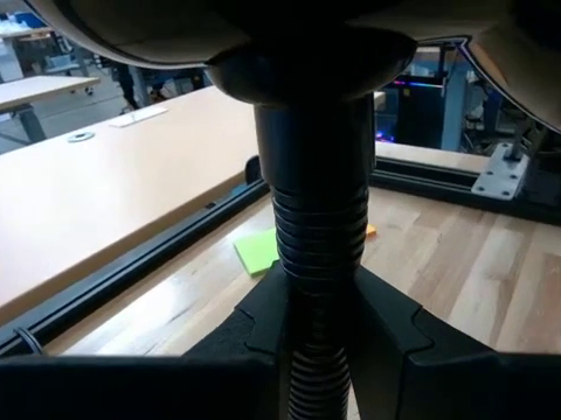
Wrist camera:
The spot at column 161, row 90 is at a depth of 3.38 metres.
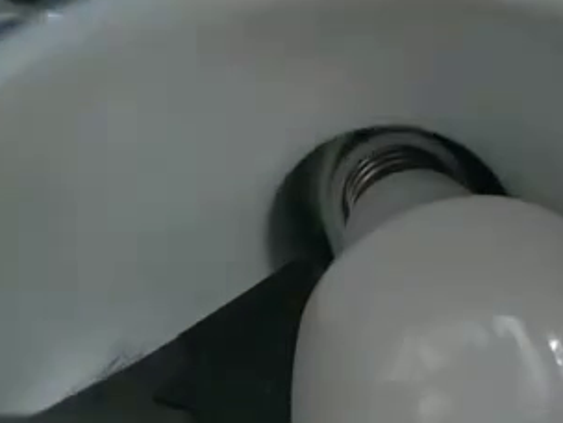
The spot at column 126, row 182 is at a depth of 0.10 metres.
